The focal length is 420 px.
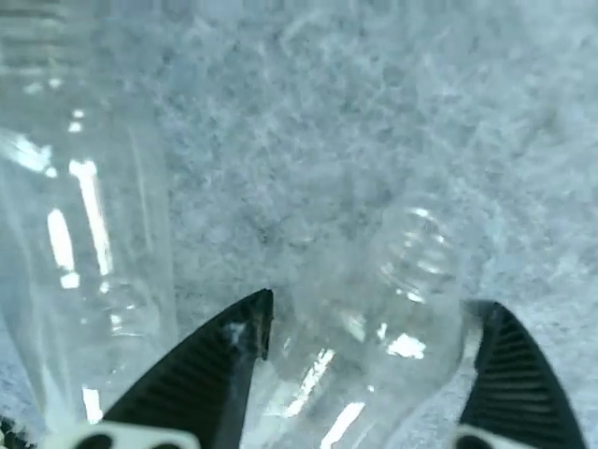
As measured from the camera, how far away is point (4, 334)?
169 millimetres

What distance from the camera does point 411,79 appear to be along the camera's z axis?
0.089m

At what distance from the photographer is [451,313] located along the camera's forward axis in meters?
0.113

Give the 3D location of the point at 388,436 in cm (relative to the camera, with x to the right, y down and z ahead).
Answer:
(2.7, 7.3, 14.6)

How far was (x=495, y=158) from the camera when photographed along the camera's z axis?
94 mm

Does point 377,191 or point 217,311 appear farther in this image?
point 217,311

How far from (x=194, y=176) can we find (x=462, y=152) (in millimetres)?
68

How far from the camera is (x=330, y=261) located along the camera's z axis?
119mm

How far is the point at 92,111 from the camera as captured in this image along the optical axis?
10.9 cm

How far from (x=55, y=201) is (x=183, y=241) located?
0.133 feet

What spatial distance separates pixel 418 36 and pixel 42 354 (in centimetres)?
18.1

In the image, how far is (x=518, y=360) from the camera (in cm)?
9.3

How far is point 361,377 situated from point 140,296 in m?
0.077

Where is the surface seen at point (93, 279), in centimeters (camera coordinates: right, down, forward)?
(-7.2, 1.8, 14.2)

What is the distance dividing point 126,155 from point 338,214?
0.059 meters

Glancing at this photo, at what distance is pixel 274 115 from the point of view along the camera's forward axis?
0.099 metres

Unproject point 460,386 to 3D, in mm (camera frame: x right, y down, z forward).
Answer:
(46, 49, 129)

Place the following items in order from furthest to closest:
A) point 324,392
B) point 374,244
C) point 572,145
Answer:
point 324,392 → point 374,244 → point 572,145

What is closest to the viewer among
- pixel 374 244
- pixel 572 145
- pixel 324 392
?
pixel 572 145

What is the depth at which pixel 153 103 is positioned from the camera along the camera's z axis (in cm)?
10.4

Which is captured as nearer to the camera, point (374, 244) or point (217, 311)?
point (374, 244)

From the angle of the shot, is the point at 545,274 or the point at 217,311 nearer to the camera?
the point at 545,274

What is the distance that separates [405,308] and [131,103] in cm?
8.8
